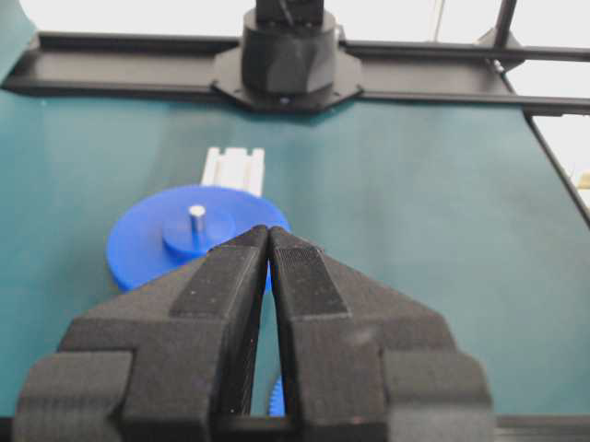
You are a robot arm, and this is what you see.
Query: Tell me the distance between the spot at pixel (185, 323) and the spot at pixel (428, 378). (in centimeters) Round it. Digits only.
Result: 4
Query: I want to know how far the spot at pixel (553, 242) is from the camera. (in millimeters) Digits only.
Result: 572
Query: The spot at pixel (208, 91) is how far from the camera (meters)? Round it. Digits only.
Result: 0.81
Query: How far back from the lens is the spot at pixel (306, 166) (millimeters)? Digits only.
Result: 684
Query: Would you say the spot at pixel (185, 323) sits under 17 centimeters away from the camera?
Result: yes
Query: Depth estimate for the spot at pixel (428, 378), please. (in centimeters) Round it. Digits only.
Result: 8
